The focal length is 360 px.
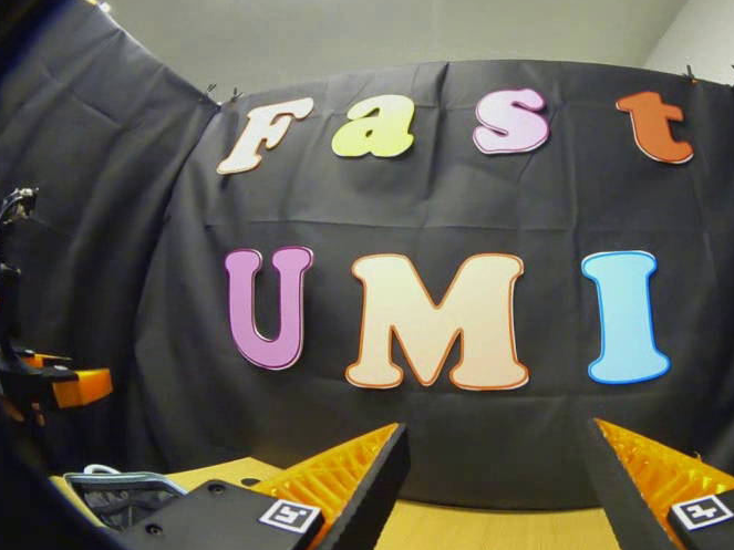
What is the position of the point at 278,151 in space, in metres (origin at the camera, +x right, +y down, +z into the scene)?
(-0.297, -0.408, 1.002)

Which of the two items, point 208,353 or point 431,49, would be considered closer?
point 208,353

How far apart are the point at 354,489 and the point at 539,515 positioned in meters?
0.73

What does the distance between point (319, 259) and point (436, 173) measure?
35.5 cm

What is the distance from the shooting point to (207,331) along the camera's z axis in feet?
2.93

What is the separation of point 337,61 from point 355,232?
2351mm

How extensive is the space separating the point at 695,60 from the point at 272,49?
9.431ft

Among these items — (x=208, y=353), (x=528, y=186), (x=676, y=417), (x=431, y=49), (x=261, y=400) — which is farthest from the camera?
(x=431, y=49)

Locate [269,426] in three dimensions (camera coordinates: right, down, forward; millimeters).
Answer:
(-272, 404, 780)

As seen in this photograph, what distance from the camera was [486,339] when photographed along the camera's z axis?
25.44 inches

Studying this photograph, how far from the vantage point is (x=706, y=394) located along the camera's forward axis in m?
0.43

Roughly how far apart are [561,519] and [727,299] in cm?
65.8

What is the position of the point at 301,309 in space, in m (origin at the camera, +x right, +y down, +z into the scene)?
(-0.148, 0.083, 0.773)

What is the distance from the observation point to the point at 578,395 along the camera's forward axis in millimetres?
544

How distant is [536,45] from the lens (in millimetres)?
1770

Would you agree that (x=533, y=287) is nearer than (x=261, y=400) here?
Yes

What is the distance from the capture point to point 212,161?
110.1 centimetres

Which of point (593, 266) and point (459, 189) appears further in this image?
point (459, 189)

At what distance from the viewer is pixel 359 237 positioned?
0.80 metres

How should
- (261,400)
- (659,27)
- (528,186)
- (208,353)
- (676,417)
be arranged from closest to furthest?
(676,417) → (528,186) → (261,400) → (208,353) → (659,27)

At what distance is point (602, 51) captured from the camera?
1596 mm

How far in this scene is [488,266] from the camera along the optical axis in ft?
2.25

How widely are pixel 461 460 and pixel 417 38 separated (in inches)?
104.79
